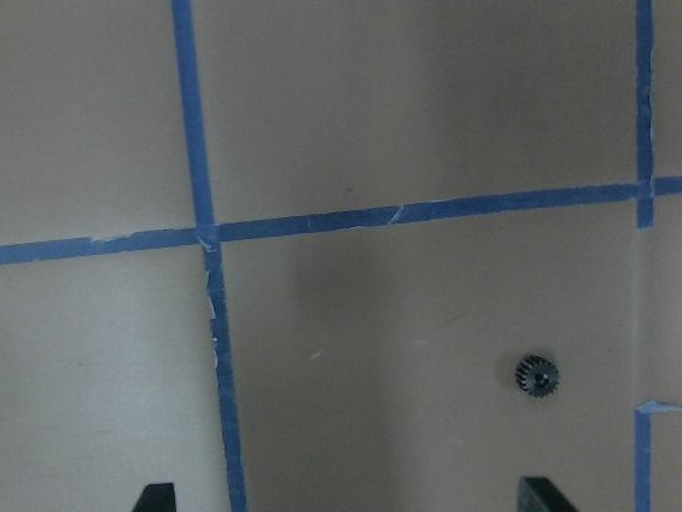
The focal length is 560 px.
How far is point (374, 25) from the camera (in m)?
0.292
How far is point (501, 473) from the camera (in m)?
0.330
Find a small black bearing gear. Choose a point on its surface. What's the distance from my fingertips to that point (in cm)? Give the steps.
Where the fingertips would meet: at (342, 492), depth ≈ 16.0 cm
Small black bearing gear: at (535, 373), depth ≈ 31.6 cm
Forward = object depth - fingertip depth = 31.6 - 16.0 = 15.6 cm
Right of the fingertips ≈ 12.1 cm
Down from the fingertips ≈ -1.1 cm
Straight-line distance = √(forward² + right² + down²) = √(15.6² + 12.1² + (-1.1)²) = 19.8 cm
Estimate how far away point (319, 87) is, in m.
0.296
